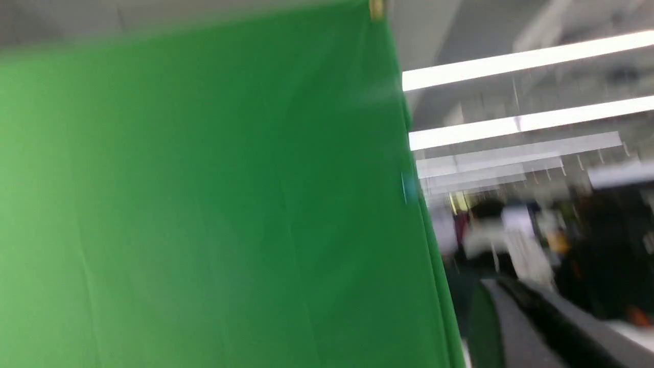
**If you measured from the camera, would point 75,221 or point 539,149 be closer?**
point 75,221

**What's the distance from my viewpoint to point 636,107? Report lengths in centimetres. A rough figure will do. Don't use digits.**
three hundred eighty-five centimetres

**Judging from the image, how far is point 3,292 from point 81,211? Report lengths in centimetres. A rough figure will do. Don't use digits.**
fourteen centimetres

**Q: distance between point 75,221 and point 539,149? Report lengths in centimetres. A rough figure will do. Don't use digits.**
three hundred ninety-nine centimetres

**Which of these two is further from the camera: point 3,292, point 584,328?**
point 3,292

**Where along the depth axis is point 81,211, counting from the camera? Report lengths in centimetres. A rough figure will do. Don't use digits.**
fifty-nine centimetres

**Point 636,107 to point 584,328, how far? Report lengths in centimetres. A rough figure will do. Don't use digits.**
four hundred fifty-four centimetres

